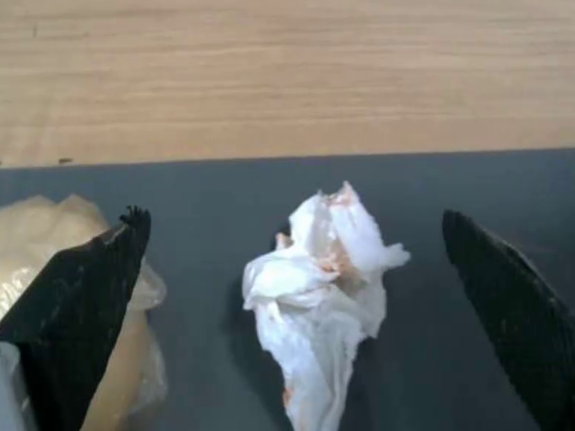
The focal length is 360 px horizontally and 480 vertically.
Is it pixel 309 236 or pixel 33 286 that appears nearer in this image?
pixel 33 286

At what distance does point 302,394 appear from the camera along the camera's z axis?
0.440 ft

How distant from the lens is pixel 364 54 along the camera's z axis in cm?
30.3

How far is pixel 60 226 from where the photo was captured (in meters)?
0.124

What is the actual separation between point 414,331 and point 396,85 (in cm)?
16.4

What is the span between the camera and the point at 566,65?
34.4 centimetres

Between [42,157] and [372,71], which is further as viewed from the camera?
[372,71]

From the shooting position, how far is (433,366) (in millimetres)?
165

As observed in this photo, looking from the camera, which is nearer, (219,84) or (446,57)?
(219,84)

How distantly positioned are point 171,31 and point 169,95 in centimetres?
6.7

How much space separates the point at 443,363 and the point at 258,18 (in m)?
0.252

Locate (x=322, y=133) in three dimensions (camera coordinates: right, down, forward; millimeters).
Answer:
(23, -41, 243)

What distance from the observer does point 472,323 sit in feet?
0.585

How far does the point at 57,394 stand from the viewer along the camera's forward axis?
0.236ft

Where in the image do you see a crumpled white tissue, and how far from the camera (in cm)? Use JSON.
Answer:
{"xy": [320, 290], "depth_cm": 15.0}

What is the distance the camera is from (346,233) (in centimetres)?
16.1

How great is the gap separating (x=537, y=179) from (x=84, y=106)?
29.9 centimetres

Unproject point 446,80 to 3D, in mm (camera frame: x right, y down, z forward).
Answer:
(128, -82, 299)
